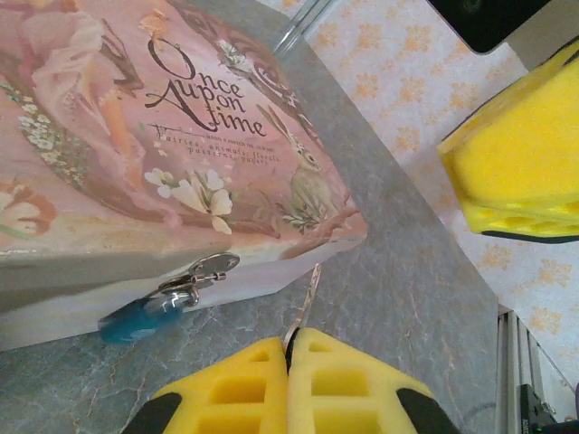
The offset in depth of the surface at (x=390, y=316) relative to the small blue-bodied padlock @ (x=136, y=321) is 20.9 cm.
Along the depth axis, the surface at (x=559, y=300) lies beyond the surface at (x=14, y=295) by 53.7 cm.
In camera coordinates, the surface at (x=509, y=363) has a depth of 52.0 cm.
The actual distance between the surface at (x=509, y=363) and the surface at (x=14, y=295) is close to 61.8 cm.
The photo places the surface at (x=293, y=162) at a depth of 20.2 cm.
